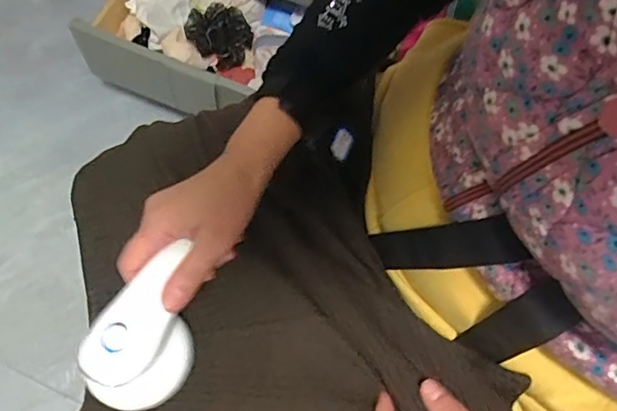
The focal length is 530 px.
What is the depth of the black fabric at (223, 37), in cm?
100.9
